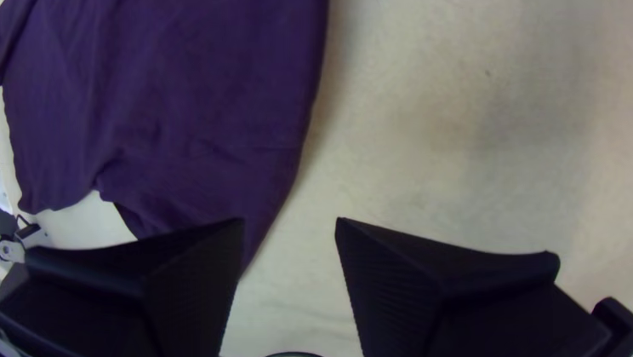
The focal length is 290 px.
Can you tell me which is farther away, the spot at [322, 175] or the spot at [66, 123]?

The spot at [66, 123]

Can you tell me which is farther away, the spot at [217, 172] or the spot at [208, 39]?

The spot at [217, 172]

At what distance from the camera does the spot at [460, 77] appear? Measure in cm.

Around 12.5cm

